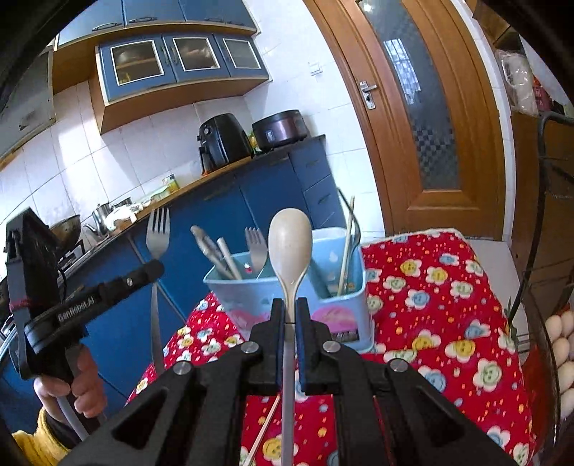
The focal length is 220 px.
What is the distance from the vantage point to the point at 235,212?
2.746ft

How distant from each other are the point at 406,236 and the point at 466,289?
0.583 ft

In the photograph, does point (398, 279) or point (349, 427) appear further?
point (398, 279)

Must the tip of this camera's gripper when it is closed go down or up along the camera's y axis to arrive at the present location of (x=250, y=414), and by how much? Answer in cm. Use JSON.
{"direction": "down", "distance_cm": 16.5}

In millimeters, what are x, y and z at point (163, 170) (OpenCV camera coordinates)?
(-691, -435, 1027)

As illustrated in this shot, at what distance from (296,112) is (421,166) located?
0.796m

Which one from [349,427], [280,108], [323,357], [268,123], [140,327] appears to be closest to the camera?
[349,427]

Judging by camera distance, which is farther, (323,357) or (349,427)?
(323,357)

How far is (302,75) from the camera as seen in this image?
1088 mm

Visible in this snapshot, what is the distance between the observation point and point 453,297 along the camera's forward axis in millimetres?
246

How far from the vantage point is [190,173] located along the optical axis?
115.7 cm

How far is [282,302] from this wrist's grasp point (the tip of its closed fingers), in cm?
1.2

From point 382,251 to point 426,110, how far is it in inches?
41.39

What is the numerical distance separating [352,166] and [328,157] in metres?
0.173

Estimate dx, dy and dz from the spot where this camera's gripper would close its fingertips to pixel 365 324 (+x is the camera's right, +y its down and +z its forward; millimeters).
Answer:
(87, 49, 100)

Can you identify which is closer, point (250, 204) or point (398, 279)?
point (398, 279)

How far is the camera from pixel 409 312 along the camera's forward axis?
270 millimetres

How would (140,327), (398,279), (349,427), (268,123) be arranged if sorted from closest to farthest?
1. (349,427)
2. (398,279)
3. (140,327)
4. (268,123)

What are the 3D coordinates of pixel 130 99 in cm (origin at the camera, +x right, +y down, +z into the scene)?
(-68.5, -65.1, 60.0)

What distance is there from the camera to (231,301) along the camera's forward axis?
262 millimetres

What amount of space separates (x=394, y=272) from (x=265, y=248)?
0.228 metres

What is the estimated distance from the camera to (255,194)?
2.989ft

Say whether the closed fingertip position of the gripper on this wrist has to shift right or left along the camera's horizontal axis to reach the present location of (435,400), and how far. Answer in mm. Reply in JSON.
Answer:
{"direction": "right", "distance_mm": 47}

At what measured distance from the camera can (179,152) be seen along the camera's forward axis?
1.090 meters

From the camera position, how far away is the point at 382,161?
46.11 inches

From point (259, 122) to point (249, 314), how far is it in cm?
120.2

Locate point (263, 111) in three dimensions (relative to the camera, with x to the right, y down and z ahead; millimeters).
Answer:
(-184, -1025, 1400)
